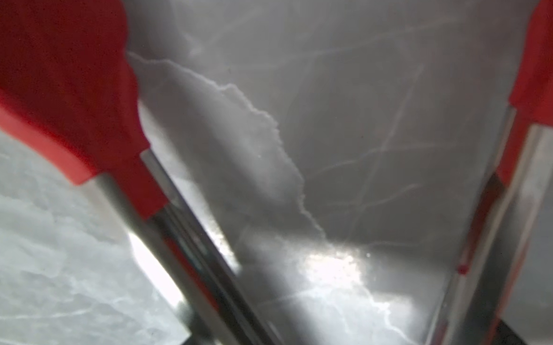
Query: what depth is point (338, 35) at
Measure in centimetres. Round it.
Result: 7cm, roughly.
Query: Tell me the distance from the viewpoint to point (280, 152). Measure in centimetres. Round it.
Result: Roughly 9cm from the viewpoint.
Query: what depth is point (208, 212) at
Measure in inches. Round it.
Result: About 4in from the camera.
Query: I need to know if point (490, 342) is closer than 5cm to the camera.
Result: no
